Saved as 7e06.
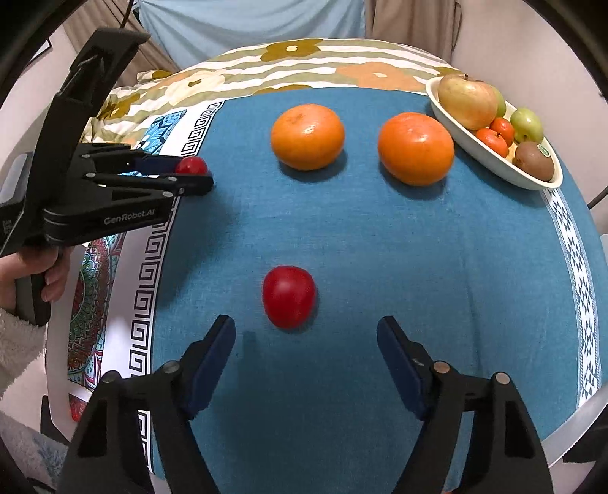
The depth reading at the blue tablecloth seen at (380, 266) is 147 millimeters.
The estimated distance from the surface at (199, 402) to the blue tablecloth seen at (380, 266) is 128 millimeters.
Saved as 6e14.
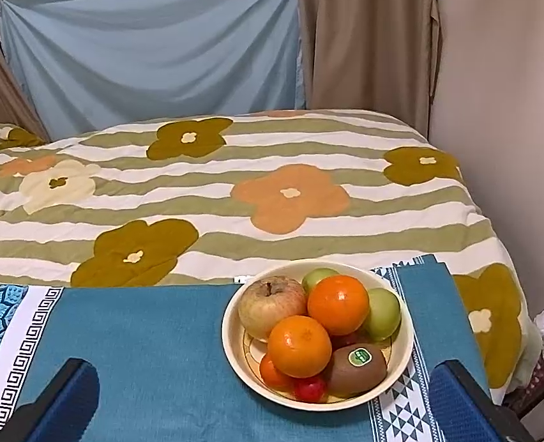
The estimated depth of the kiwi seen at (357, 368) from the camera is 339 millimeters.
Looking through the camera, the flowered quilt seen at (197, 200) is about 980 millimeters away.
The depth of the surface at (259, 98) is 1658 millimeters.
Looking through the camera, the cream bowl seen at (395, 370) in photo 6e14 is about 341 millimeters away.
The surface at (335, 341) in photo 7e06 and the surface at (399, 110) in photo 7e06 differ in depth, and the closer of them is the surface at (335, 341) in photo 7e06.
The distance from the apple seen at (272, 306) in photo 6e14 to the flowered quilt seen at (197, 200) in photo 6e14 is 648 millimeters.
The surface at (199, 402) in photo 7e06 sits 62 millimeters from the camera.
